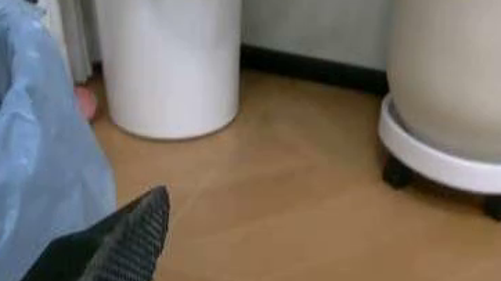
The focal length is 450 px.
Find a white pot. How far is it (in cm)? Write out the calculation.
Position in the image: (168, 3)
Opposite edges: (96, 13), (240, 13)
Size in pixels = 240 − 96 = 144 px
Real size ≈ 33.9 cm
Distance = focal length × real size ÷ size in pixels = 450 × 33.9 ÷ 144 = 105.9 cm
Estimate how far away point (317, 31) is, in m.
1.456
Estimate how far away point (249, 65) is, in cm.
153.8
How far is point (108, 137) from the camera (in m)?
1.107
